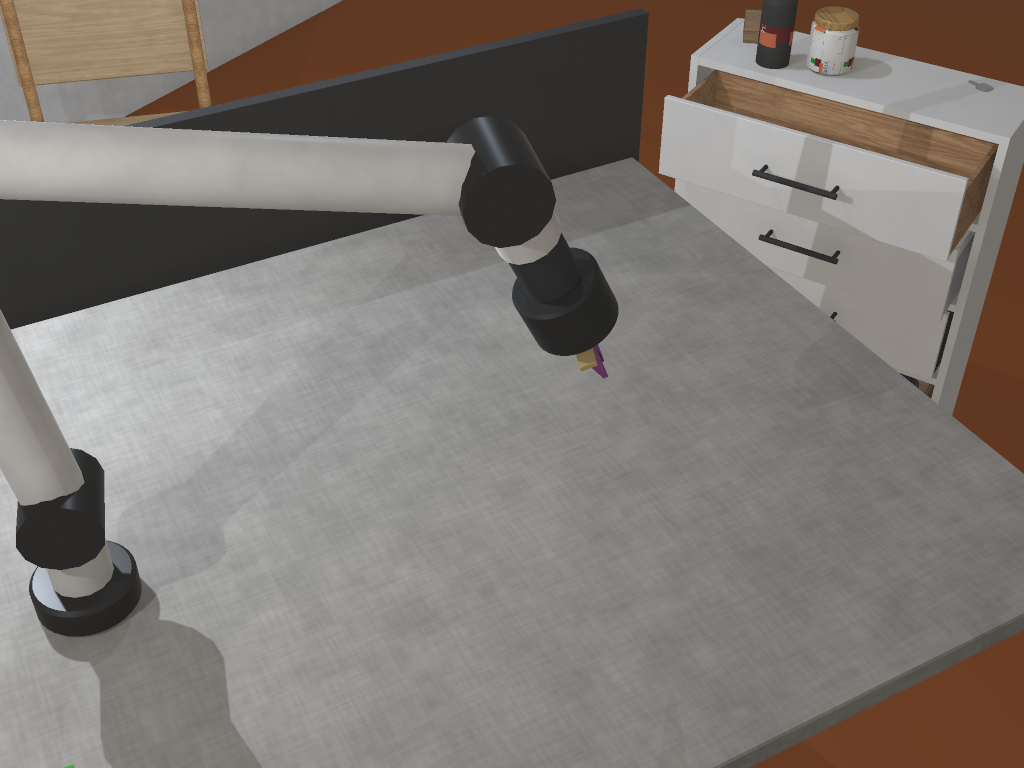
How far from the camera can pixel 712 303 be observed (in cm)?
162.3

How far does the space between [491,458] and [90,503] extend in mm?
438

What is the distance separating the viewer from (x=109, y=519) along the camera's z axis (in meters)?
1.327

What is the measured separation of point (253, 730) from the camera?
112.5 centimetres

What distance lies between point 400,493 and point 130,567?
0.934 ft

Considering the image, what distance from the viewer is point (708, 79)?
2.359m

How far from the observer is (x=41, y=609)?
119.2cm

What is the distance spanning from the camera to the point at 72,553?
1148mm

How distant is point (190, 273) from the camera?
1660 millimetres

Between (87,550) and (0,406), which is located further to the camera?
(87,550)

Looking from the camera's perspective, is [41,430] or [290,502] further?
[290,502]

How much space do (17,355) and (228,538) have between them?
1.098 feet

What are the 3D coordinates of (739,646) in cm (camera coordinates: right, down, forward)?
(21.2, 24.5, 119.7)

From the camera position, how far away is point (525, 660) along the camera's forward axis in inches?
46.64

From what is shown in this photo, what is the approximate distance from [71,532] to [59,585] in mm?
87

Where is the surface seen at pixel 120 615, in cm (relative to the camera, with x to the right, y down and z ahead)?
(-36.9, 21.8, 121.2)

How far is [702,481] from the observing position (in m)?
1.370

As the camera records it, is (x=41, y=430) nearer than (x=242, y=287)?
Yes

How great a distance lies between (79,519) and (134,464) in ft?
0.885

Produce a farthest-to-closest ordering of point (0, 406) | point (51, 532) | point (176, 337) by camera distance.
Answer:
1. point (176, 337)
2. point (51, 532)
3. point (0, 406)

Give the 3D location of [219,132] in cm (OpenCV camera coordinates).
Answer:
(-22.1, -19.0, 97.2)

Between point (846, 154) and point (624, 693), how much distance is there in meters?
1.238

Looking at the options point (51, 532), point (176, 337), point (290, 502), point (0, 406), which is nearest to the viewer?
point (0, 406)
